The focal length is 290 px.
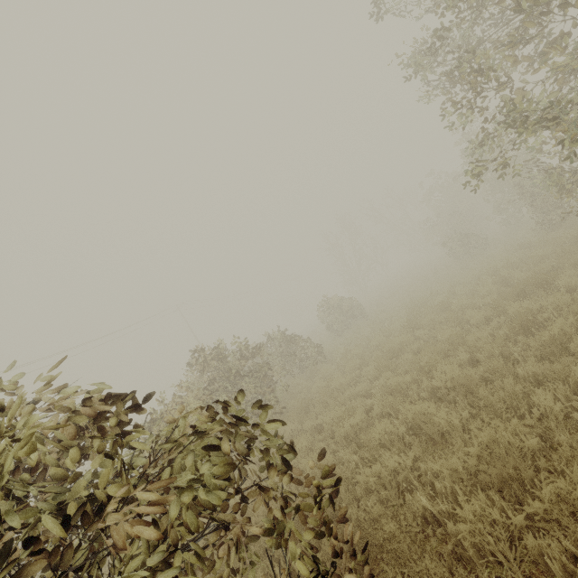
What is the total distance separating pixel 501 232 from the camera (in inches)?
760

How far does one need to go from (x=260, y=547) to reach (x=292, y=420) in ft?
12.7

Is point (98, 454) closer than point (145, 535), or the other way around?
point (145, 535)

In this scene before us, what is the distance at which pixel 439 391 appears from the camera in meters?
5.71

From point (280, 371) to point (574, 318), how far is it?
27.7 ft

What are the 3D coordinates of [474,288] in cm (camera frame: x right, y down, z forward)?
(687, -2, 1070)

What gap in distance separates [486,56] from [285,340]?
11.5 metres

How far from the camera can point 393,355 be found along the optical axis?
29.9 ft

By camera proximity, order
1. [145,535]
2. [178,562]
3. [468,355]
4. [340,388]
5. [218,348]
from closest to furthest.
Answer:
1. [145,535]
2. [178,562]
3. [468,355]
4. [340,388]
5. [218,348]

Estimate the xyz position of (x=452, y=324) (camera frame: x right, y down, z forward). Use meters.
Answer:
(4.82, 1.05, 8.50)

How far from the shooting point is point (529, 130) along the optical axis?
505 centimetres

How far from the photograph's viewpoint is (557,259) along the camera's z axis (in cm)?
814

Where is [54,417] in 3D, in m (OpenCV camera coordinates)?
(-1.65, 0.90, 2.03)

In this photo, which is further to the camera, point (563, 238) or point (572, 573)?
point (563, 238)

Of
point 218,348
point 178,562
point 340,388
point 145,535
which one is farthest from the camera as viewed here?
point 218,348

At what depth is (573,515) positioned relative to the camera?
2611mm

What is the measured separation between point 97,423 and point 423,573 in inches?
131

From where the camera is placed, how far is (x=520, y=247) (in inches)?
469

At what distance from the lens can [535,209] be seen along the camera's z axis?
42.2 ft

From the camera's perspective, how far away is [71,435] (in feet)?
6.47

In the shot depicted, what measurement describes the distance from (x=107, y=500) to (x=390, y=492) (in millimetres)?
3610

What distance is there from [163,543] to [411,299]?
14.2 metres

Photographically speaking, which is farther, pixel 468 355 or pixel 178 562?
pixel 468 355
